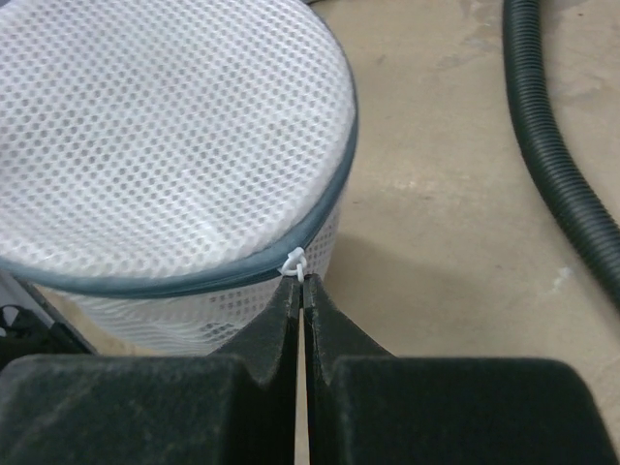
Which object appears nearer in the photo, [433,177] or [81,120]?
[81,120]

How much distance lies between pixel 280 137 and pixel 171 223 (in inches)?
2.02

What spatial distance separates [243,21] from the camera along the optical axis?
0.178 metres

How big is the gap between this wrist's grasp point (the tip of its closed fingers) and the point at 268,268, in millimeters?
14

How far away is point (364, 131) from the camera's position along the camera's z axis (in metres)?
0.357

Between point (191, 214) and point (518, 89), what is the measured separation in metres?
0.242

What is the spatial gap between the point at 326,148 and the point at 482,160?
0.181m

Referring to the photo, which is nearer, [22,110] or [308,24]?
[22,110]

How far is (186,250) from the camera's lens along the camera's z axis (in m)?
0.138

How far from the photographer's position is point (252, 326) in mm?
95

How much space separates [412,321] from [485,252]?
66 millimetres

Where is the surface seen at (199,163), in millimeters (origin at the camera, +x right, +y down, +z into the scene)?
(-41, -25, 154)

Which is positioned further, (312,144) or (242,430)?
(312,144)

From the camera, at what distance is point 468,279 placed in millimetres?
274

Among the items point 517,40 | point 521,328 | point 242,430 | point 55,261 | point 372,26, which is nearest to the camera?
point 242,430

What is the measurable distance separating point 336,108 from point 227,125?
43 millimetres

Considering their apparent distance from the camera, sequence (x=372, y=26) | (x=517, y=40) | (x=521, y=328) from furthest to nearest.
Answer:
1. (x=372, y=26)
2. (x=517, y=40)
3. (x=521, y=328)

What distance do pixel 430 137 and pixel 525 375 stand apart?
312 mm

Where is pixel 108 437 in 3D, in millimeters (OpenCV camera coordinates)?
(-15, 15, 30)

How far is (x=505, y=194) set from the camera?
281 millimetres

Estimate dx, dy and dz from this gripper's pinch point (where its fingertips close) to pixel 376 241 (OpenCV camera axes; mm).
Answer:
(53, -11, 167)

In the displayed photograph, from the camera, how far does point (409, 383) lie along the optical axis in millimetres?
33

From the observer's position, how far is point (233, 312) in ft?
0.564

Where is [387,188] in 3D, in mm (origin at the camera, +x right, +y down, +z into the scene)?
(60, -34, 327)

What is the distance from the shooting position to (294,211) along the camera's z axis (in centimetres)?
14.8

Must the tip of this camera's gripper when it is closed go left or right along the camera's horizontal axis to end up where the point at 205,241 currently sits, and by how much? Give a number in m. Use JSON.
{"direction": "left", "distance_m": 0.032}

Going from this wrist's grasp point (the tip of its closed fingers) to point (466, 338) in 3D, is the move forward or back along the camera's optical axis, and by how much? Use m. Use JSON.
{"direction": "forward", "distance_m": 0.113}
